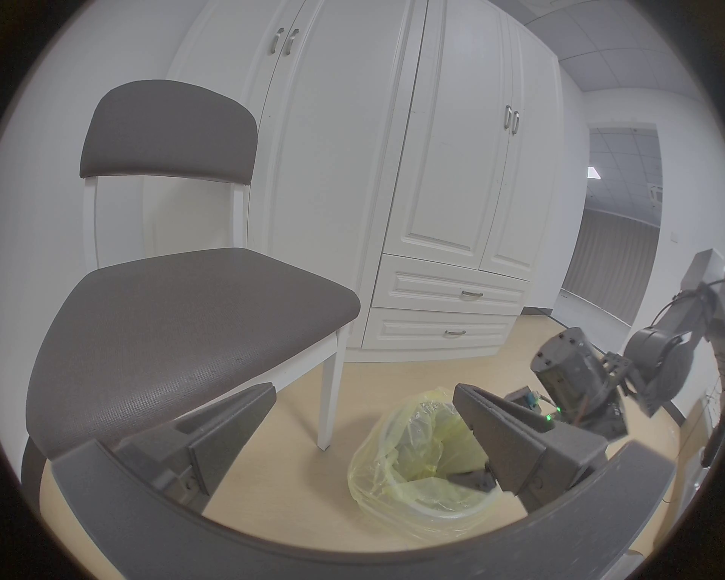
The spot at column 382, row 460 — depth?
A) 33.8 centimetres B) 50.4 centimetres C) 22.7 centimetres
C) 22.7 centimetres
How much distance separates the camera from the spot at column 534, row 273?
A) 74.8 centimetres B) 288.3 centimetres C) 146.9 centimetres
A) 74.8 centimetres
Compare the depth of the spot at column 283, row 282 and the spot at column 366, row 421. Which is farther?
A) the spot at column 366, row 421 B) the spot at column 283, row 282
A) the spot at column 366, row 421
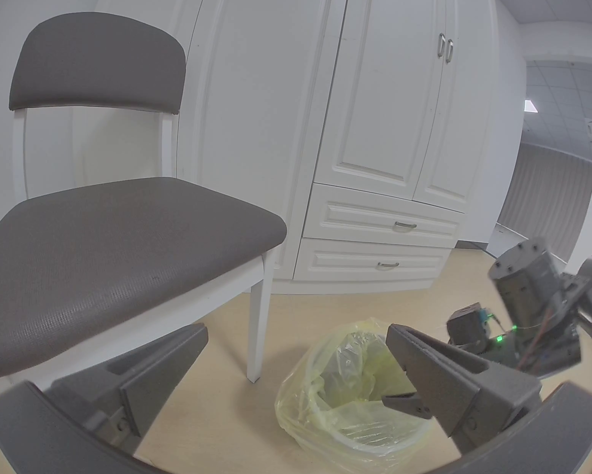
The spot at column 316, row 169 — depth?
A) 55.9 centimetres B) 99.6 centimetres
A) 55.9 centimetres
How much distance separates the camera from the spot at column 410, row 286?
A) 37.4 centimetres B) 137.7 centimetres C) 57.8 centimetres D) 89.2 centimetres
D) 89.2 centimetres
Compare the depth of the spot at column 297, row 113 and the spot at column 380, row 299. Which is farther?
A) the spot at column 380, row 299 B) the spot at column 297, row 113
A) the spot at column 380, row 299
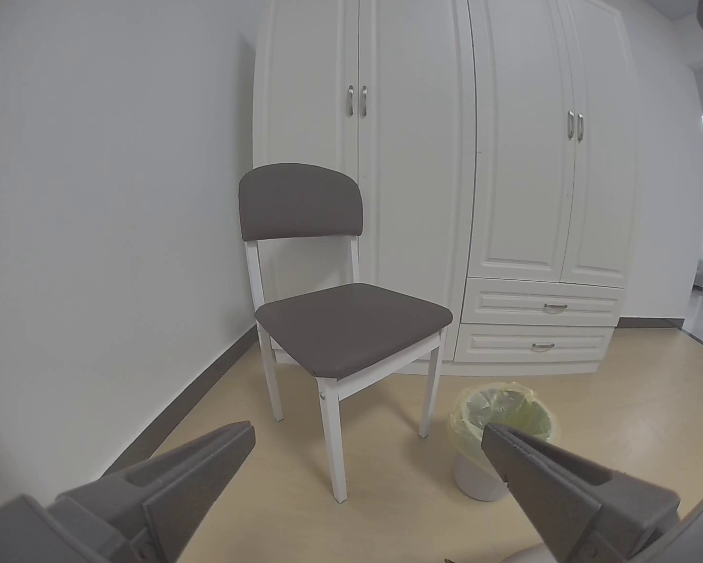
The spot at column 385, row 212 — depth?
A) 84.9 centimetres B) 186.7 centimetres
A) 84.9 centimetres
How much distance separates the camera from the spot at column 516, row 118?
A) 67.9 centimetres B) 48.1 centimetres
A) 67.9 centimetres
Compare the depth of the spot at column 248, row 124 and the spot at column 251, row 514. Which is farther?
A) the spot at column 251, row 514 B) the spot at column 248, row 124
B) the spot at column 248, row 124
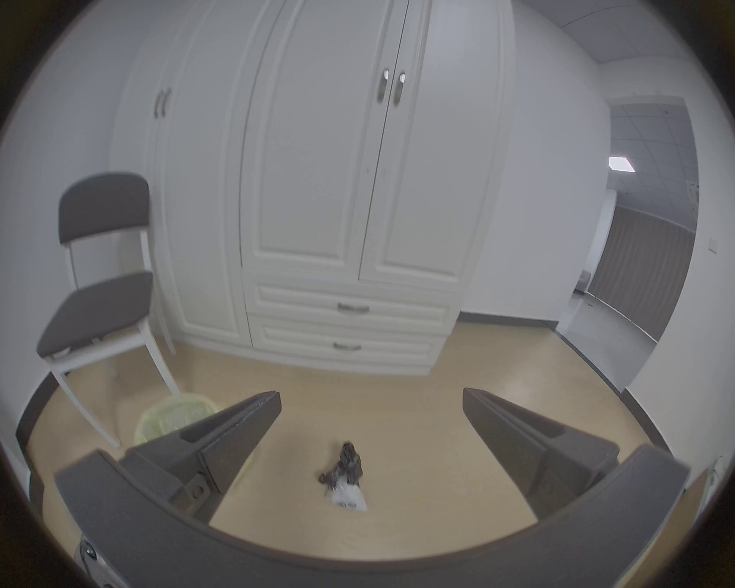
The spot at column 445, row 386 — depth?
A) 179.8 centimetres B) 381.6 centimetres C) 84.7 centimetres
C) 84.7 centimetres
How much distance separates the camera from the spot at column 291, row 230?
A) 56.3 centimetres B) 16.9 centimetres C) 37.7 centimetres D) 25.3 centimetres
A) 56.3 centimetres
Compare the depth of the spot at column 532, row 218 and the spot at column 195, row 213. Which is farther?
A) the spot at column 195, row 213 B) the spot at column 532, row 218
B) the spot at column 532, row 218
